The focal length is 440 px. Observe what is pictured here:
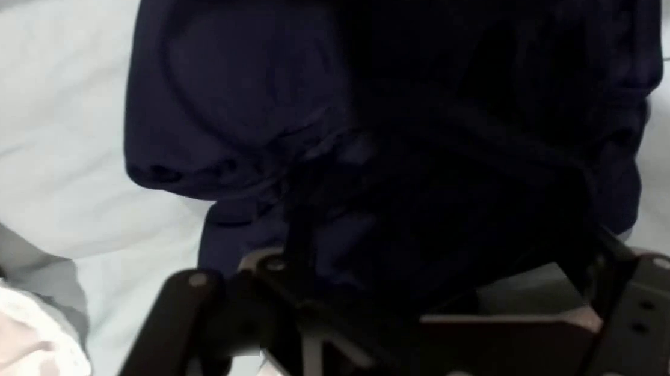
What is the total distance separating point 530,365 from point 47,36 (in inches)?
13.35

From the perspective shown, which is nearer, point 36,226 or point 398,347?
point 398,347

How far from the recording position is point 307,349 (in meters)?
0.099

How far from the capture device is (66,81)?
0.297m

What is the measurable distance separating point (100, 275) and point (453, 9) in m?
0.271

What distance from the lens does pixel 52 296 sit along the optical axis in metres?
0.311

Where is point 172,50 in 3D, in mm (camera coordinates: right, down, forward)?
(-73, -62, 202)

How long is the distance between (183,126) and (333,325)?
14.7 centimetres

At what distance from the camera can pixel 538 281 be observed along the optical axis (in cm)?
21.5

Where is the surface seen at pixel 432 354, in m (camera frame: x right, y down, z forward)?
(0.017, 0.028, 0.075)

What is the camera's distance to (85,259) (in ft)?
0.993

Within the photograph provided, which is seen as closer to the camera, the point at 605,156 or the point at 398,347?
the point at 398,347

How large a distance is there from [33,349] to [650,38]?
0.376 metres

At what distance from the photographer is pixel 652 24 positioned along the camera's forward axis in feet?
0.591

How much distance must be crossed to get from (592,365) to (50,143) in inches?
13.12

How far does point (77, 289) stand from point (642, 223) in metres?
0.342

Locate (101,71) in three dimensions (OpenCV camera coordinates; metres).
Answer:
(-0.150, -0.075, 0.290)

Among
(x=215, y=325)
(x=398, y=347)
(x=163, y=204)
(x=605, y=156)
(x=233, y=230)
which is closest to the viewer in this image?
(x=398, y=347)

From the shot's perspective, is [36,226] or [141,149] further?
[36,226]

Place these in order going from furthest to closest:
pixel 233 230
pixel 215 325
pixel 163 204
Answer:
pixel 163 204
pixel 233 230
pixel 215 325

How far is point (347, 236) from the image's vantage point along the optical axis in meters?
0.204

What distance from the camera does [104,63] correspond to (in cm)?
28.9

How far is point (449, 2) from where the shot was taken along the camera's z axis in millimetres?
193
